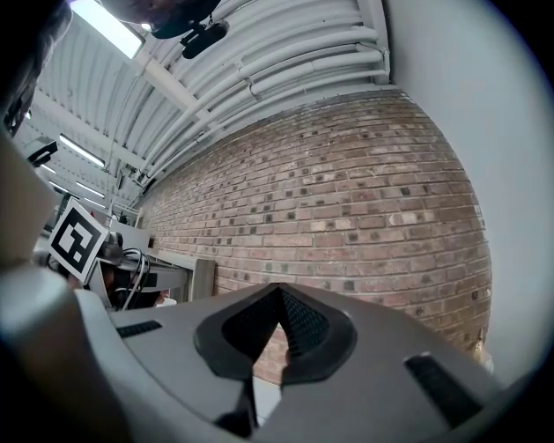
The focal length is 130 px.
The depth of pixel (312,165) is 65.3 centimeters.
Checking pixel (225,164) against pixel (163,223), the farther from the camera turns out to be pixel (163,223).
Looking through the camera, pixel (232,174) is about 92.2 centimeters away.
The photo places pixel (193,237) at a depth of 90.5 centimeters.
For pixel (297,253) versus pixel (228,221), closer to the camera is pixel (297,253).
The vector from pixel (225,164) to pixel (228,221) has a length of 56.0 centimeters.
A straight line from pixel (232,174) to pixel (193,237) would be 55.5 centimeters long.
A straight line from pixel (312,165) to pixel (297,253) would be 45.2 centimeters long.
